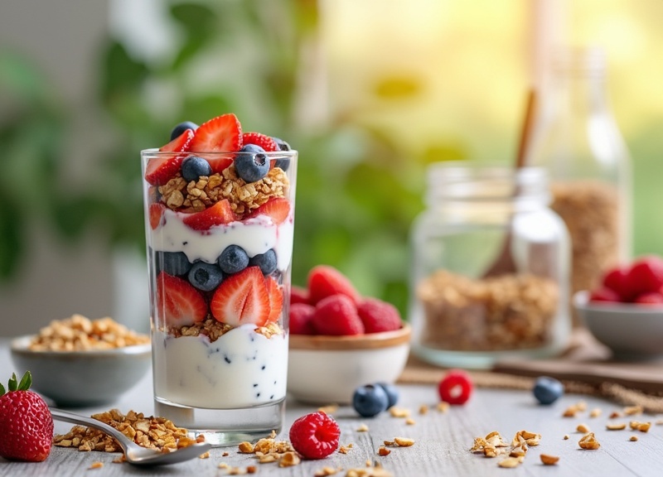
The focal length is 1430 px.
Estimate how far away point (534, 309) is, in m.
0.94
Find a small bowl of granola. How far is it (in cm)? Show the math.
Position in the image: (82, 359)
Opposite edges: (14, 361), (150, 359)
Apparent size = √((150 − 14)² + (361 − 359)²) = 136 px
Physical size ≈ 7.4 cm
Distance from the camera = focal length × physical size / apparent size = 1430 × 7.4 / 136 = 77.8 cm
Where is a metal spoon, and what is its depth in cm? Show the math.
Position in the image: (130, 445)
Opposite edges: (50, 412), (205, 452)
Apparent size = √((205 − 50)² + (452 − 412)²) = 160 px
Physical size ≈ 7.3 cm
Distance from the camera = focal length × physical size / apparent size = 1430 × 7.3 / 160 = 65.2 cm
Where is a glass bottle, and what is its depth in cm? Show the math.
Position in the image: (586, 165)
Opposite edges: (571, 50), (576, 324)
Apparent size = √((576 − 571)² + (324 − 50)²) = 274 px
Physical size ≈ 20.6 cm
Distance from the camera = focal length × physical size / apparent size = 1430 × 20.6 / 274 = 107.5 cm
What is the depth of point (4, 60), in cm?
115.9
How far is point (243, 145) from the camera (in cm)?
69.3
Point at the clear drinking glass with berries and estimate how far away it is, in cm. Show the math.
Position in the image: (220, 277)
Opposite edges: (218, 118), (223, 444)
Apparent size = √((223 − 218)² + (444 − 118)²) = 326 px
Physical size ≈ 15.7 cm
Distance from the camera = focal length × physical size / apparent size = 1430 × 15.7 / 326 = 68.9 cm
